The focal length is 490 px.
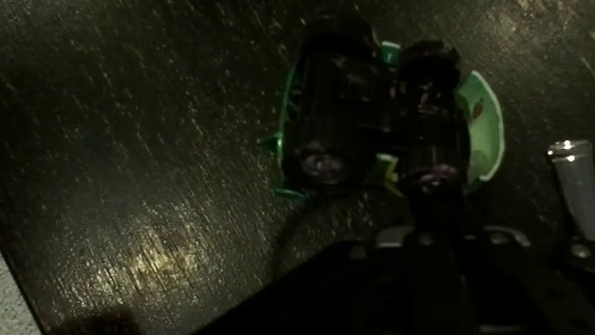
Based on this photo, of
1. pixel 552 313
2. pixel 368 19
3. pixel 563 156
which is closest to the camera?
pixel 552 313

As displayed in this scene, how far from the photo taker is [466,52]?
21.0cm

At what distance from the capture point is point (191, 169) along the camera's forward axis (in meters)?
0.227

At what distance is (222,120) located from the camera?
0.746ft

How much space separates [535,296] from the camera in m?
0.093

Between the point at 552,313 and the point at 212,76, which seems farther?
the point at 212,76

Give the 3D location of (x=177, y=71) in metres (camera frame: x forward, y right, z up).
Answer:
(0.234, -0.055, 0.044)

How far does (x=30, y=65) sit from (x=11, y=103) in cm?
2.0

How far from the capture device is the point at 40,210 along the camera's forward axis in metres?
0.239

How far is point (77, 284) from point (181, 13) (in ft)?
0.433

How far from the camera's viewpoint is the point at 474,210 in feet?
0.662

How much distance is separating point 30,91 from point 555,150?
241 mm

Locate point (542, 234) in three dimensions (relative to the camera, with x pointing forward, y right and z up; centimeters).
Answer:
(19.5, 10.1, -2.8)

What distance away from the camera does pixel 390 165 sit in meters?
0.161

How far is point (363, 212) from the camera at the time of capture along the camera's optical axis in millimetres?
211

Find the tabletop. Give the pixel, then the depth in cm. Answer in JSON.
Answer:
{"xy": [161, 93], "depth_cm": 23.5}

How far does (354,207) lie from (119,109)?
4.65 inches

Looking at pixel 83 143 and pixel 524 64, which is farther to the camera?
pixel 83 143
